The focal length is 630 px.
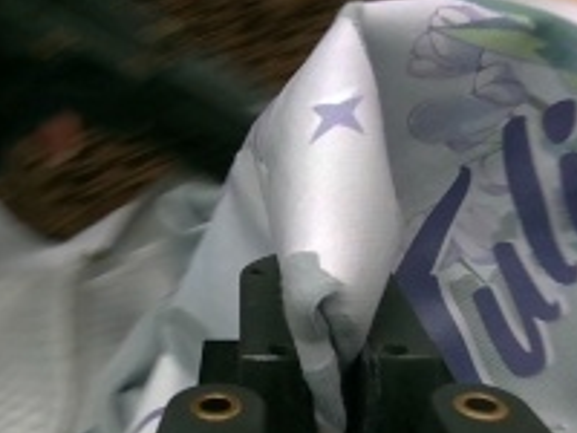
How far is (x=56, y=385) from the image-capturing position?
0.213 meters

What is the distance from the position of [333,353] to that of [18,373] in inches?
6.86

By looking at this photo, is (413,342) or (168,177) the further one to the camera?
(168,177)

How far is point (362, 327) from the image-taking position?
0.271 ft

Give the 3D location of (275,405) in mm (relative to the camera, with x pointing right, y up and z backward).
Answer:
(-2, -24, -78)

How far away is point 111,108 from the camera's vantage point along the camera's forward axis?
0.144 metres

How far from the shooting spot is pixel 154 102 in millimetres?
145

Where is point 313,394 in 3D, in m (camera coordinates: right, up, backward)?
(0.003, -0.023, -0.080)

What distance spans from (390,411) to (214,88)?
0.096 m

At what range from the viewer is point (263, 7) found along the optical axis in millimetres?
307

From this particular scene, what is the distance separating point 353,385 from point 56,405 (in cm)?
15.6

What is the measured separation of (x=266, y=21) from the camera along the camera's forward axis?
31.4 cm

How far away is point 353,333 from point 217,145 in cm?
8.2

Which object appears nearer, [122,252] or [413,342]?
[413,342]

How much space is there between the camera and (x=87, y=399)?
208 millimetres

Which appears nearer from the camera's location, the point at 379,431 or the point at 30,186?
the point at 379,431

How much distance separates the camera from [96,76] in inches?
5.47

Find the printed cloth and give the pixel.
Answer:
[569, 278]
